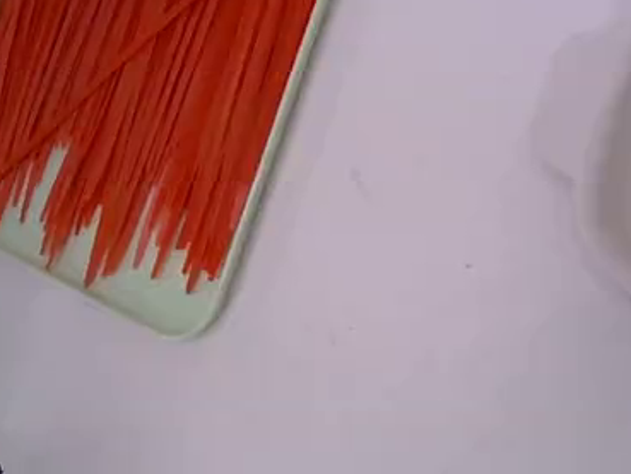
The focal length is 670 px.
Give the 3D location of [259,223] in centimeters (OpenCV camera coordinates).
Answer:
(-3.2, -0.8, 37.9)

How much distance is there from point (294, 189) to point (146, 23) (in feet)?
0.489

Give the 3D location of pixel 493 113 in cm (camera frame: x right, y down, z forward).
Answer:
(8.7, -6.0, 32.9)

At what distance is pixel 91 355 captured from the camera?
16.59 inches

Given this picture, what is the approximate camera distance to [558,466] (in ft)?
0.985

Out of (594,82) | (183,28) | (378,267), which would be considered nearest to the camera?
(594,82)

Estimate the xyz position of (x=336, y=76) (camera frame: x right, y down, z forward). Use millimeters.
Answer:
(11, -88, 368)

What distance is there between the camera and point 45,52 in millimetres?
458

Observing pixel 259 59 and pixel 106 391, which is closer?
pixel 259 59

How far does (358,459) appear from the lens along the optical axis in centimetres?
34.1

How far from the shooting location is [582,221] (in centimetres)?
26.7

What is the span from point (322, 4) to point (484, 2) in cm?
8.7

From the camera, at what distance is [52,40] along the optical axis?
1.492 feet

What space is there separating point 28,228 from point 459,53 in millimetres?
303

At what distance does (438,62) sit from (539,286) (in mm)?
124

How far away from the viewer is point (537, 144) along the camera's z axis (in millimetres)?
278

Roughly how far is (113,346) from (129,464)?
7.1 centimetres

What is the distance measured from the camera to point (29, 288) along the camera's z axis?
1.474 ft

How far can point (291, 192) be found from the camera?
373 millimetres

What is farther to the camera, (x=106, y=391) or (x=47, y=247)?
(x=47, y=247)

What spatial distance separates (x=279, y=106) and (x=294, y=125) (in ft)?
0.044

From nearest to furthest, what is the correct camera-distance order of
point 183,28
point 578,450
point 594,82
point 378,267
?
1. point 594,82
2. point 578,450
3. point 378,267
4. point 183,28

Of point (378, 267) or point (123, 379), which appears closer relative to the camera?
point (378, 267)
